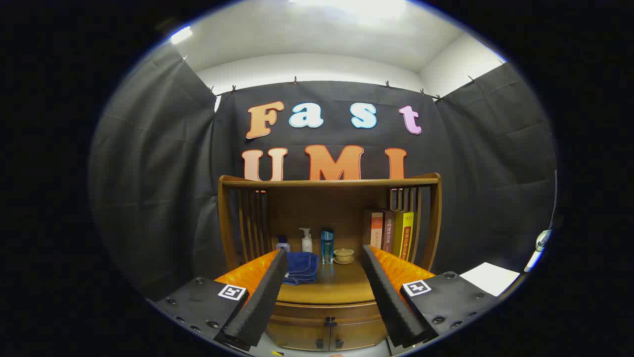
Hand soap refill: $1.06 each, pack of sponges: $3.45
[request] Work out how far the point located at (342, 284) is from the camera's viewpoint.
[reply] about 0.448m
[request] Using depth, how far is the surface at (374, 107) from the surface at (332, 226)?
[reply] about 1.076m
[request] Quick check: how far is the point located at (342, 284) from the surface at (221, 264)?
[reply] about 0.908m
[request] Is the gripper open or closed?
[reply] The gripper is open.
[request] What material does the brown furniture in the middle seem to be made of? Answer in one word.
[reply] Wood
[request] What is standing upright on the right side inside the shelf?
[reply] It is a row of books.
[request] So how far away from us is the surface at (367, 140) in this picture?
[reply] about 1.063m
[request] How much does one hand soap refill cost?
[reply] One hand soap refill costs $1.06.
